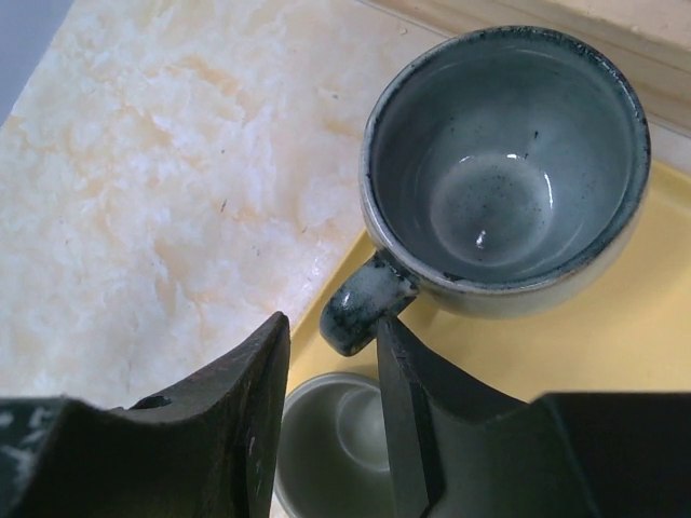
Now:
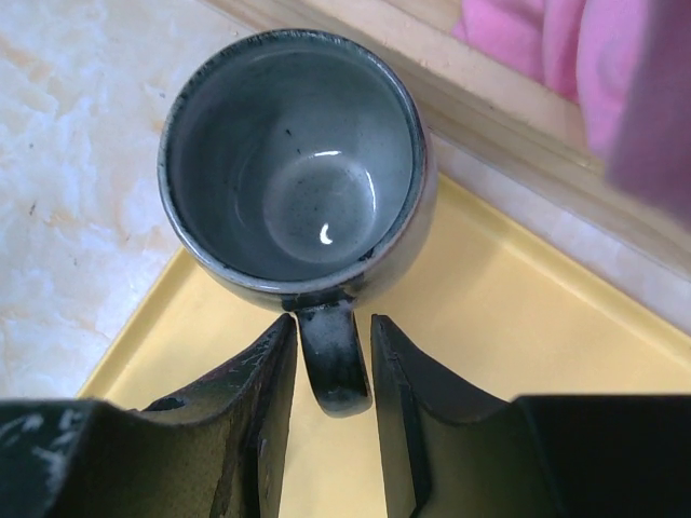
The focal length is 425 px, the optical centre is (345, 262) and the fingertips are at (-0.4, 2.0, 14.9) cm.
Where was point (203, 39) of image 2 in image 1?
[371, 41]
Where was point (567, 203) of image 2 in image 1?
out of view
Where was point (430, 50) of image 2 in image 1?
[645, 12]
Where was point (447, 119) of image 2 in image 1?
[653, 91]
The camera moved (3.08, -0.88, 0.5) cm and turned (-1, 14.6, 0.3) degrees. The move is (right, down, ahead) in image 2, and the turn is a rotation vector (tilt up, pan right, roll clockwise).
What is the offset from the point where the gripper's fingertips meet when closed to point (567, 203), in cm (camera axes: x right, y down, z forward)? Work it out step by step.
Match in image 1: out of view, so can't triangulate
Depth by eye ≈ 19.4 cm
Right of the camera = (x - centre x) * depth / focal length = (567 - 345) * 19.4 / 425 = 10.1 cm
Down from the camera = (y - centre y) * depth / focal length = (203 - 262) * 19.4 / 425 = -2.7 cm
Offset = (right, down, depth) - fingertips = (10.1, -2.7, 19.4) - (-0.4, 2.0, 14.9) = (10.5, -4.7, 4.5) cm
Between the fingers? no
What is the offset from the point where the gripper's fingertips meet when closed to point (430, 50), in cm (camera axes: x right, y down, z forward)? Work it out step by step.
Match in image 1: (645, 12)
Lens distortion: small
With the camera's turn undone = (645, 12) rotated by (1, -14.6, -0.3) degrees = (506, 34)
Disparity in x = 506 - 430 = 76 px
Pixels from centre = 506 - 345 = 161 px
Depth = (focal length * move right - pixels from centre * move ahead) / disparity = (425 * 3.08 - 161 * 0.5) / 76 = (1309 - 80.5) / 76 = 1228.5 / 76 = 16.2 cm
Right of the camera = (x - centre x) * depth / focal length = (430 - 345) * 16.2 / 425 = 3.2 cm
Down from the camera = (y - centre y) * depth / focal length = (50 - 262) * 16.2 / 425 = -8.1 cm
Offset = (right, down, depth) - fingertips = (3.2, -8.1, 16.2) - (-0.4, 2.0, 14.9) = (3.6, -10.1, 1.3) cm
Between the fingers? no
